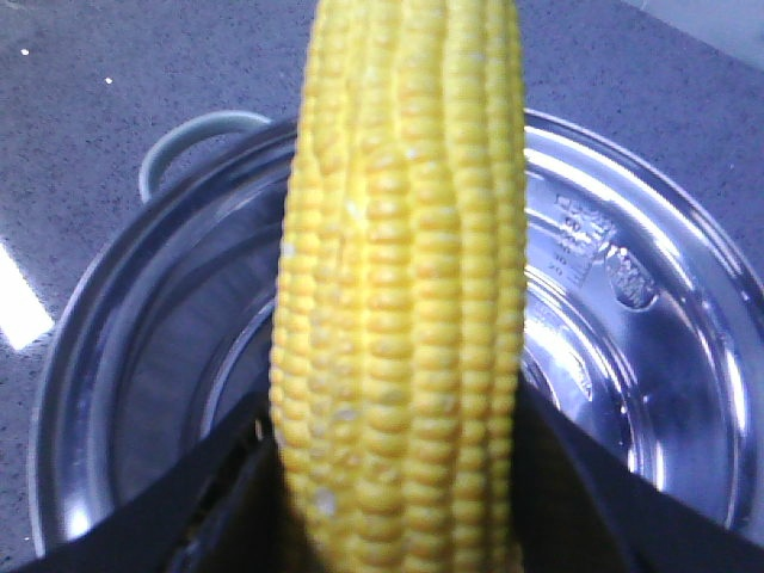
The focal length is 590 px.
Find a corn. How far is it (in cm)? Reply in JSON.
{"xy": [400, 299], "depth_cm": 9.6}
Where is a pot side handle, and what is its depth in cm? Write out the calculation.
Pixel: (191, 137)
Edges: (139, 179), (244, 111)
Span in pixels = √((244 − 139)² + (179 − 111)²) = 125 px
True span ≈ 5.6 cm
Distance = focal length × true span / span in pixels = 590 × 5.6 / 125 = 26.4 cm
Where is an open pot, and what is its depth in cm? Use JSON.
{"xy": [108, 334], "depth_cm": 20.7}
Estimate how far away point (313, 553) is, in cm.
8.7
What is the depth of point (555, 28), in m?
0.487
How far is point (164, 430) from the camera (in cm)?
22.0
